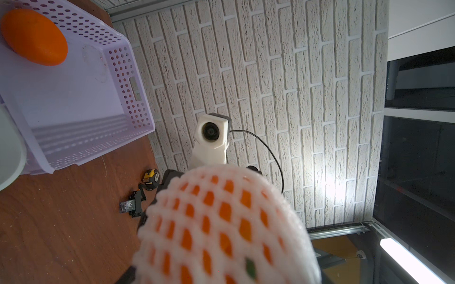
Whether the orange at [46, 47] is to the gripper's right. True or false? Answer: false
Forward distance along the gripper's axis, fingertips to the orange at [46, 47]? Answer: 235 millimetres from the fingertips.
